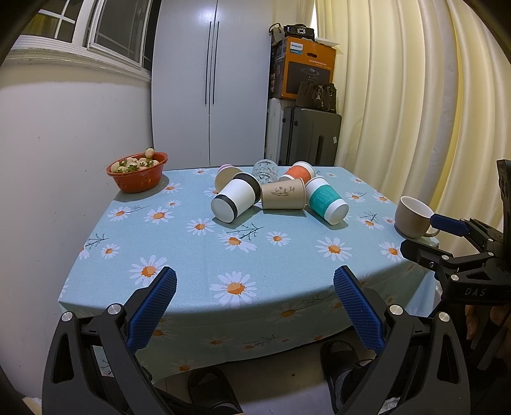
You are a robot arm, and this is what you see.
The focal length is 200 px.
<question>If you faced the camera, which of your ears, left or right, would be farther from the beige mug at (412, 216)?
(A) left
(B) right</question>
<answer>B</answer>
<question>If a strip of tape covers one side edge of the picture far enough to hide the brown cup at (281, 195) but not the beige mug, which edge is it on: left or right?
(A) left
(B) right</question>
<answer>A</answer>
